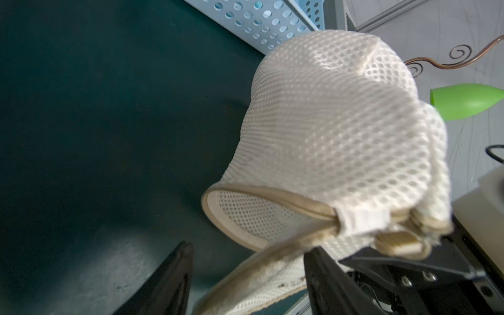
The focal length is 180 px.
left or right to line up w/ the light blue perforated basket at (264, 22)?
right

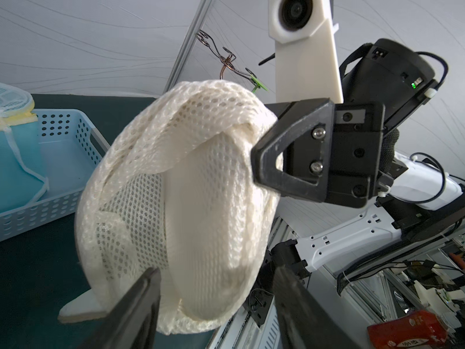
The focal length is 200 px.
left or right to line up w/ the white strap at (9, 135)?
left

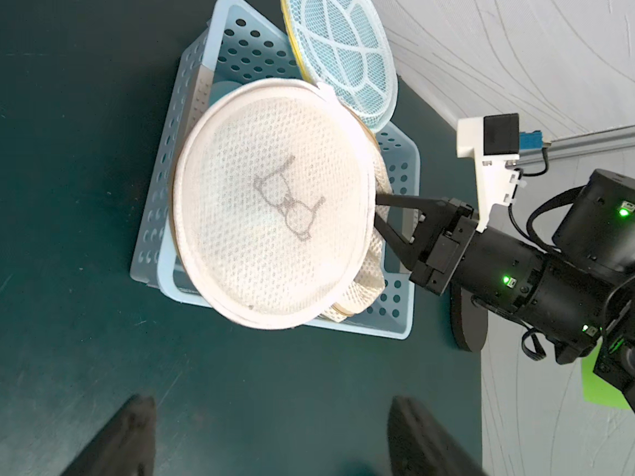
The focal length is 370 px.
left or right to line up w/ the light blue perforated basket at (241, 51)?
left

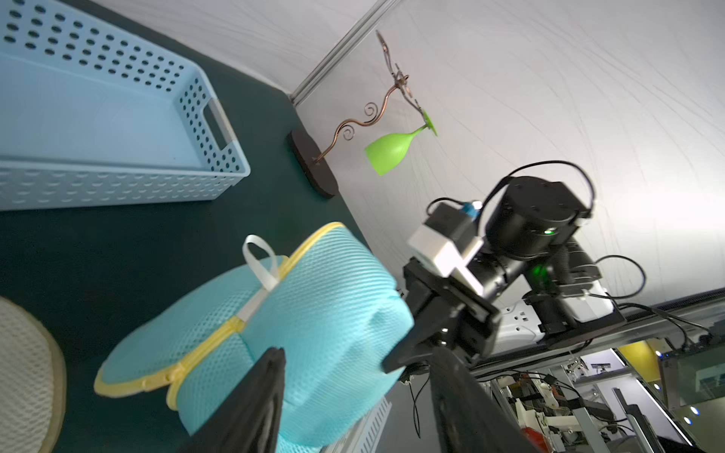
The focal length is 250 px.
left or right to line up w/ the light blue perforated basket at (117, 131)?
left

